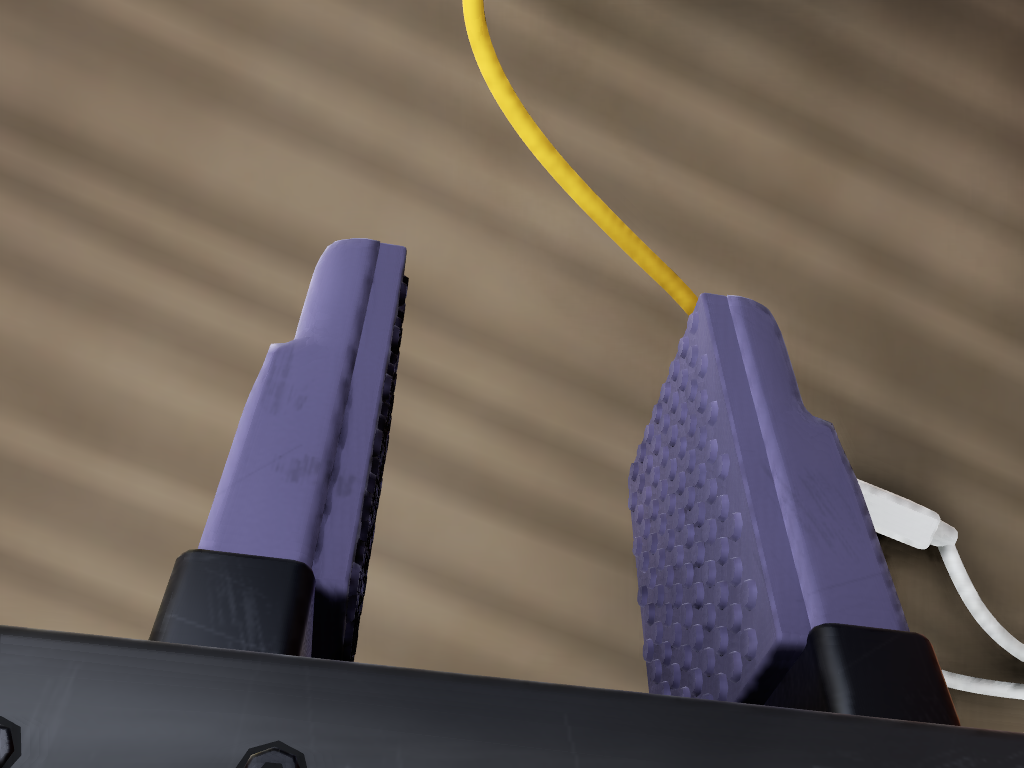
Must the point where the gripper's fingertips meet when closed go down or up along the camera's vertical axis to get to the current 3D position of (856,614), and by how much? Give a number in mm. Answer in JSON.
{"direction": "down", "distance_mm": 23}

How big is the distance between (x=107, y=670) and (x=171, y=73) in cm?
18.4

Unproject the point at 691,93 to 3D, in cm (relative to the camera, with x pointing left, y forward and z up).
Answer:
(-4.4, 22.5, 7.1)

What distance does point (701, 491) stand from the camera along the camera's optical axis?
0.109 m

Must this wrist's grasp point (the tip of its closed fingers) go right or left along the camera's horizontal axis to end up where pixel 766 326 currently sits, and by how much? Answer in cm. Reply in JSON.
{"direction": "right", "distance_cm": 2.9}

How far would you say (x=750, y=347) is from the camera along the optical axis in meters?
0.112

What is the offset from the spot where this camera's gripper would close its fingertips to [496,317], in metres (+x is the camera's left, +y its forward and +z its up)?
(0.006, 0.096, 0.015)

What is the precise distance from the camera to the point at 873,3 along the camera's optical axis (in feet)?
0.745

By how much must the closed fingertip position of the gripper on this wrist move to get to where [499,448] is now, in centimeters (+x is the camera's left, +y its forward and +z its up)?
(0.6, 10.0, -1.8)

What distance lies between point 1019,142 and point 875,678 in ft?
0.666

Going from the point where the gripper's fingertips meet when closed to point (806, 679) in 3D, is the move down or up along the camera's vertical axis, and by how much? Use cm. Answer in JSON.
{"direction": "down", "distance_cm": 2.8}

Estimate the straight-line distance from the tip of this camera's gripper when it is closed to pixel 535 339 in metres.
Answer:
0.098

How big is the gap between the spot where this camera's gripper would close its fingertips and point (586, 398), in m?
0.102

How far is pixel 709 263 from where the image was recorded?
9.08 inches

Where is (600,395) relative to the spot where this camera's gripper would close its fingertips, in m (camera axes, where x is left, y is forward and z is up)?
(-0.020, 0.101, -0.004)

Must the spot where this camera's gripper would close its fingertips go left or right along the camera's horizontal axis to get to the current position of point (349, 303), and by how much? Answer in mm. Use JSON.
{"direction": "left", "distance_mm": 21}

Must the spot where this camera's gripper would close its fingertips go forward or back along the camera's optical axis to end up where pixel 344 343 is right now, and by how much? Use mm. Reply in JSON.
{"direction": "back", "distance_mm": 32}

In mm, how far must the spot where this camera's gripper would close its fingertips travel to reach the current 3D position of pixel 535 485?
105

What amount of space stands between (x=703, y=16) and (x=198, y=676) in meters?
0.205

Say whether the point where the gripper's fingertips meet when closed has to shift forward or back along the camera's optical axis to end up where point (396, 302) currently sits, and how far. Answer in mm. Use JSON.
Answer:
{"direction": "back", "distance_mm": 24}
